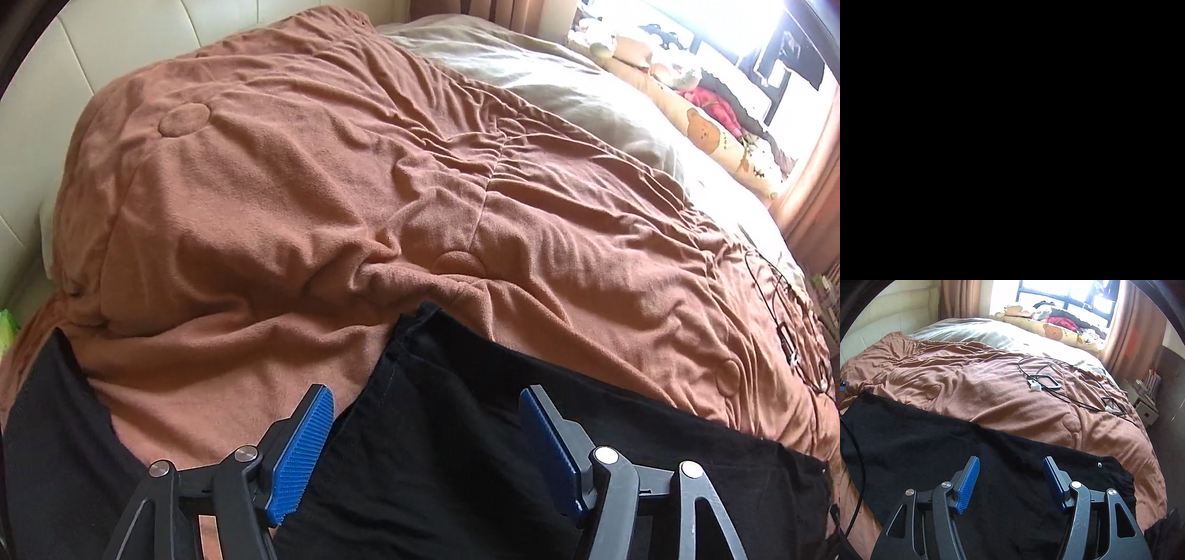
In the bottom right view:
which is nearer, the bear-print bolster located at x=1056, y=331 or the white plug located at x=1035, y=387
The white plug
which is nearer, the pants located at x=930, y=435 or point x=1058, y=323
The pants located at x=930, y=435
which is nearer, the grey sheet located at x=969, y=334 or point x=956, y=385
Point x=956, y=385
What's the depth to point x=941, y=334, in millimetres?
Around 630mm
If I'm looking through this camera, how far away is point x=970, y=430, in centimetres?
Around 26.8cm
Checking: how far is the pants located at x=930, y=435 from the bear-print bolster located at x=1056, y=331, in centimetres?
Around 128.2cm
